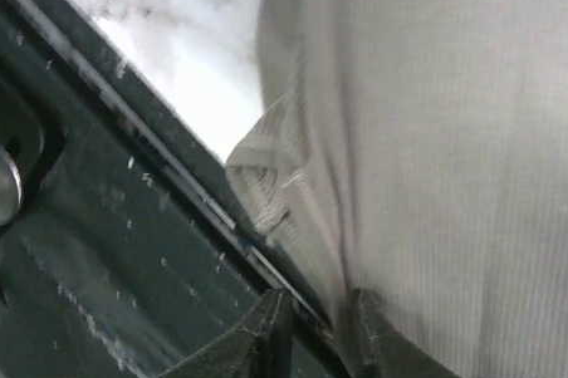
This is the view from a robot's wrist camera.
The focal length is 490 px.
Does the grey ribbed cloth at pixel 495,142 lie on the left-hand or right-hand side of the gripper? right
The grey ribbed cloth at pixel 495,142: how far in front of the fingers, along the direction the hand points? roughly 1.9 centimetres
